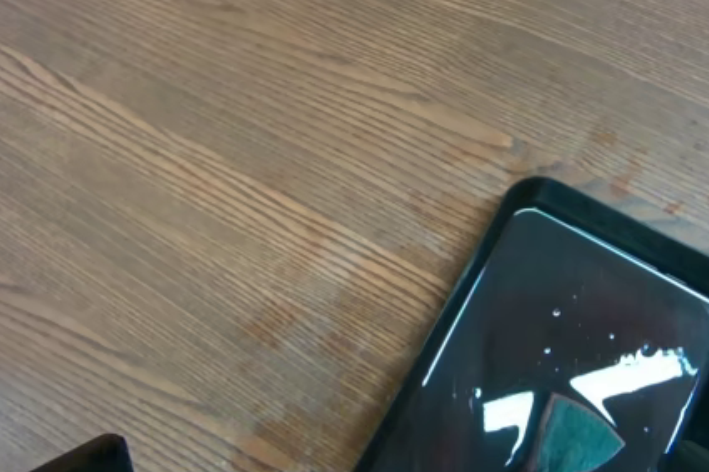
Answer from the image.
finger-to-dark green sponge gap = 30 centimetres
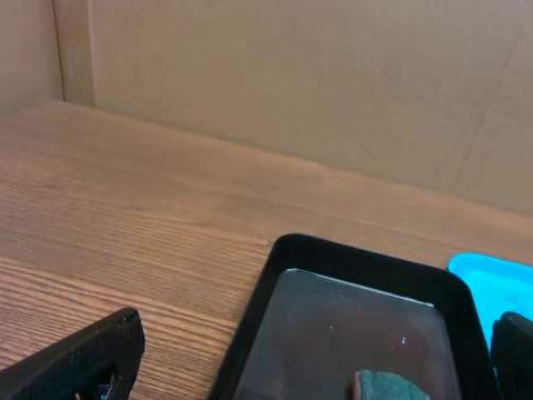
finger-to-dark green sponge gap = 18 centimetres
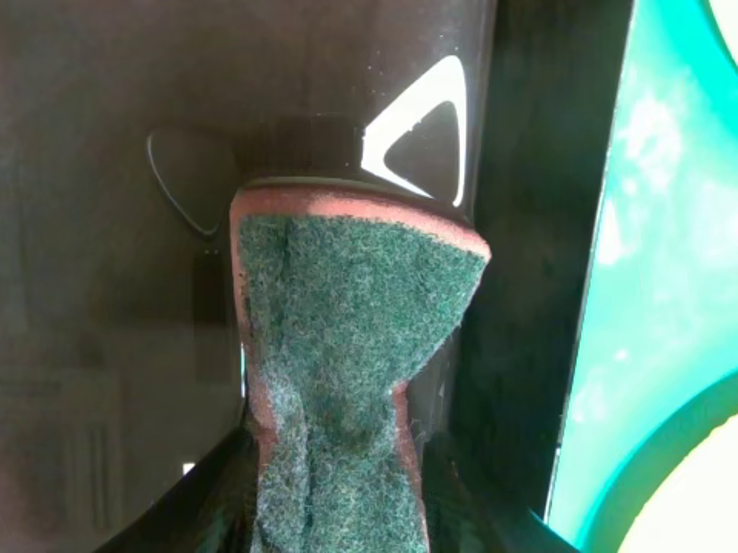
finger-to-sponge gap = 4 centimetres
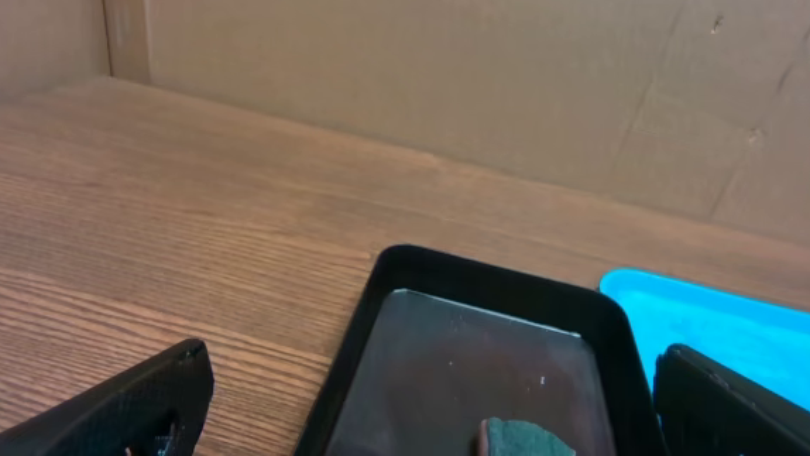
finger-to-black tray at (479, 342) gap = 25 centimetres
